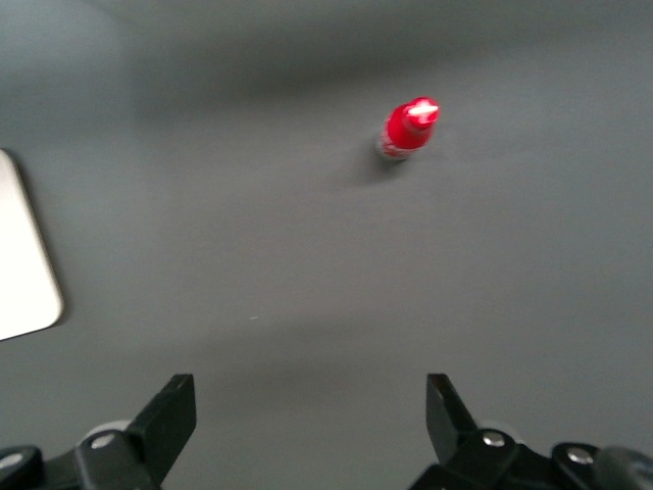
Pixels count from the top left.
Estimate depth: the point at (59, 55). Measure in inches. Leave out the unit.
21.1
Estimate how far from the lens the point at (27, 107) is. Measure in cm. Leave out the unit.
54.2
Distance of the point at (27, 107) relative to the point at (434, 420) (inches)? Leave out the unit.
26.2
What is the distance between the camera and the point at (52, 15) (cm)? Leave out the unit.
53.1
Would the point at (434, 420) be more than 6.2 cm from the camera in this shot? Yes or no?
Yes.
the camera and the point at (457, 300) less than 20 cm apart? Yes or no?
No.
